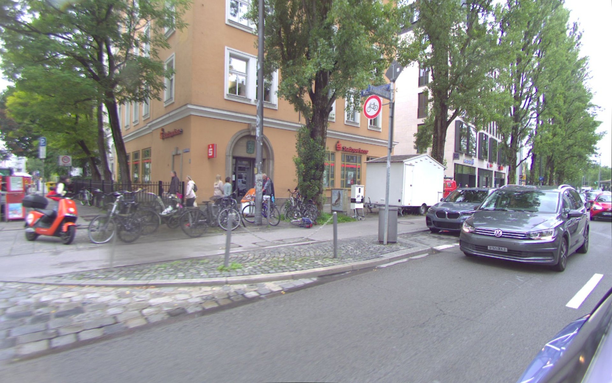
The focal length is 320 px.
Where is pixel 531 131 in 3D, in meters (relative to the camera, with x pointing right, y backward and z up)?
(21.52, -29.70, 5.03)

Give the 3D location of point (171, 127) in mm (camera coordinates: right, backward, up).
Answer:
(-7278, -17609, 3211)

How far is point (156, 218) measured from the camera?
543cm

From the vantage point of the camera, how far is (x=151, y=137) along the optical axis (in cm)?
2120

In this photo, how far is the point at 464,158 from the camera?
116 feet

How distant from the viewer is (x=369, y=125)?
24.2m

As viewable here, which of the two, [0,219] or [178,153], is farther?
[178,153]

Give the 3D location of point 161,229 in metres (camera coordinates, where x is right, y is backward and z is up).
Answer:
(-2.44, -5.48, -0.70)

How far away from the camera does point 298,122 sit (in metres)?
19.2

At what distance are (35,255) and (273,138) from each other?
13.5m

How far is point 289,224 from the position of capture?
1086 cm

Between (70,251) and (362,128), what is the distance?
806 inches

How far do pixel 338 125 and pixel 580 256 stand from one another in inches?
645

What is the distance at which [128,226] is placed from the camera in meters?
5.15

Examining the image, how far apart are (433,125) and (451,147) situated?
15.1 m

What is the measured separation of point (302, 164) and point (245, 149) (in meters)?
6.43

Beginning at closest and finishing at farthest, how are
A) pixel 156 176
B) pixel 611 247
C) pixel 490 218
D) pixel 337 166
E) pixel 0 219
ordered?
1. pixel 490 218
2. pixel 611 247
3. pixel 0 219
4. pixel 156 176
5. pixel 337 166

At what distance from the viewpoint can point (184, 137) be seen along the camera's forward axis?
16032 mm

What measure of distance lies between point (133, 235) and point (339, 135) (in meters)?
18.3

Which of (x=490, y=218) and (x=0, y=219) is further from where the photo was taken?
(x=0, y=219)

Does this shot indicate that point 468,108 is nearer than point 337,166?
Yes

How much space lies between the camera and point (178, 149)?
16.5 meters

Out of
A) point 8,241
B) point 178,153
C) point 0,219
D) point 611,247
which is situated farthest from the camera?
point 178,153
